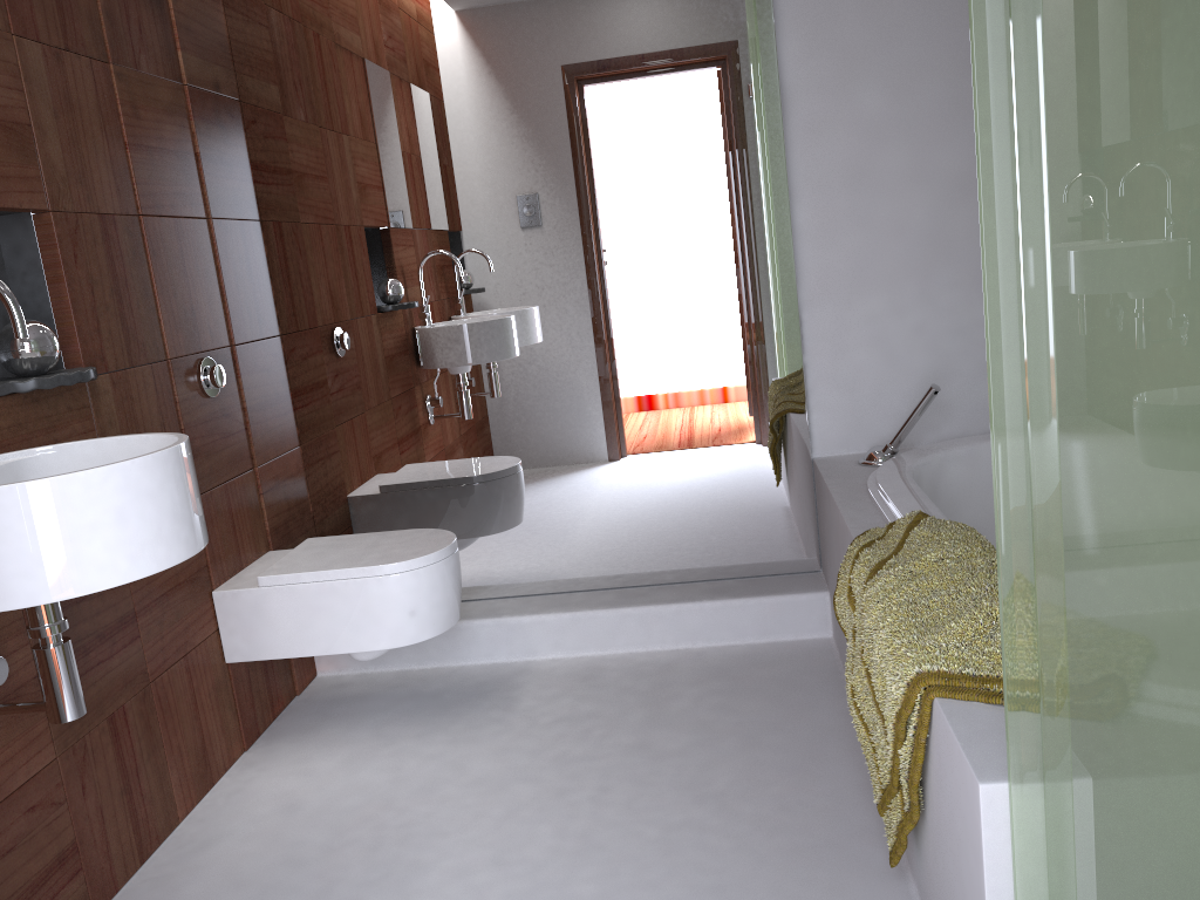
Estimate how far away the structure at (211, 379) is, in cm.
249.0
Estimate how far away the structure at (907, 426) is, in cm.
266.7
